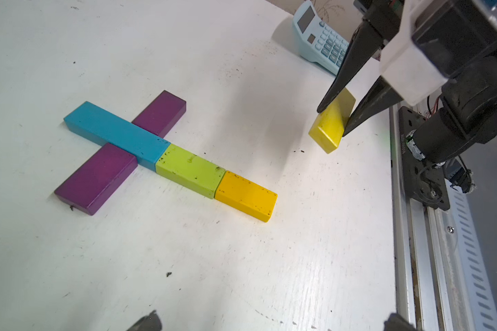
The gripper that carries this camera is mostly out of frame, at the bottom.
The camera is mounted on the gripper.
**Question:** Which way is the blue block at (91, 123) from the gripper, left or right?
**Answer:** From what I can see, left.

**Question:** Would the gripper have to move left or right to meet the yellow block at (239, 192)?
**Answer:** Left, judging by the image.

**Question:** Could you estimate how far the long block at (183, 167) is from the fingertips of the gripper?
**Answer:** 0.174 meters.

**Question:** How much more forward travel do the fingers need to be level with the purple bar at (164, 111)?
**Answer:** Still 0.202 meters.

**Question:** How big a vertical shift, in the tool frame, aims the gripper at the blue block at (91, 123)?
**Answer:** Roughly 0.047 meters up.

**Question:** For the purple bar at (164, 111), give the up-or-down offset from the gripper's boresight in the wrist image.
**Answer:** Moving 0.052 meters up aligns it.

